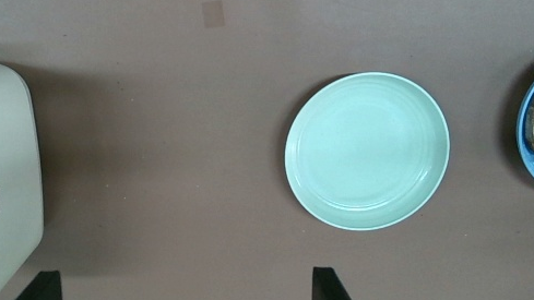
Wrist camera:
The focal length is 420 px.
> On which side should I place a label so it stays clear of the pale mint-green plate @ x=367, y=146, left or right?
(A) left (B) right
A
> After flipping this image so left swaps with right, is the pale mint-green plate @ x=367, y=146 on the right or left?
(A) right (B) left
B
